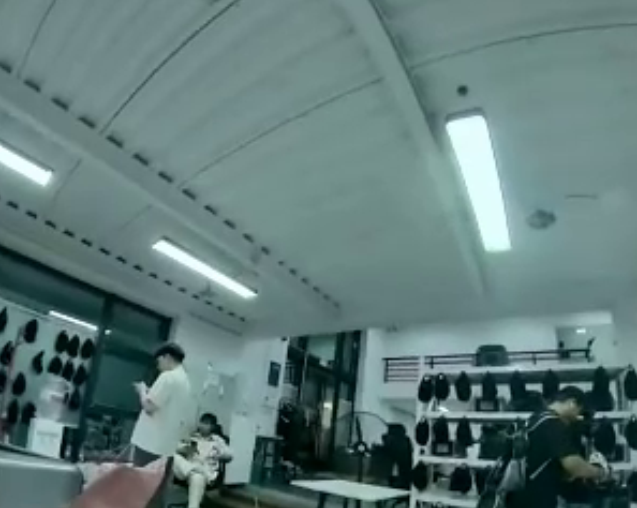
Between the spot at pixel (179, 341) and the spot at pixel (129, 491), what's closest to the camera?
The spot at pixel (129, 491)
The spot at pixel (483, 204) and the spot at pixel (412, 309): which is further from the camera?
The spot at pixel (412, 309)
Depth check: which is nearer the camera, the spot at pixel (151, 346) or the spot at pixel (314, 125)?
The spot at pixel (314, 125)
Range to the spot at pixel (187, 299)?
466 centimetres
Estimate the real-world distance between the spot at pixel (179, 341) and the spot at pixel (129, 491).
347 centimetres
